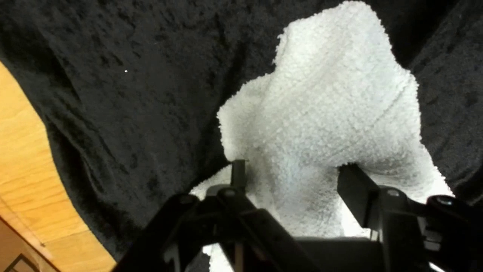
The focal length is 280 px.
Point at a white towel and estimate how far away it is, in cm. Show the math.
Location: (332, 105)
Opposite edges: (247, 167), (417, 87)
Size in the image = sqrt((417 - 247)^2 + (167 - 87)^2) = 188 px
Real size: about 9.3 cm
Distance from the camera = focal length * real size / size in the image = 280 * 9.3 / 188 = 13.9 cm
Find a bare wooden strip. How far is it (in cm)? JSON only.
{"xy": [30, 158], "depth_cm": 20.5}
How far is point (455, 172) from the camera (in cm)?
19.3
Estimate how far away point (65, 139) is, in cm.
19.0
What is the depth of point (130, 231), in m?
0.22
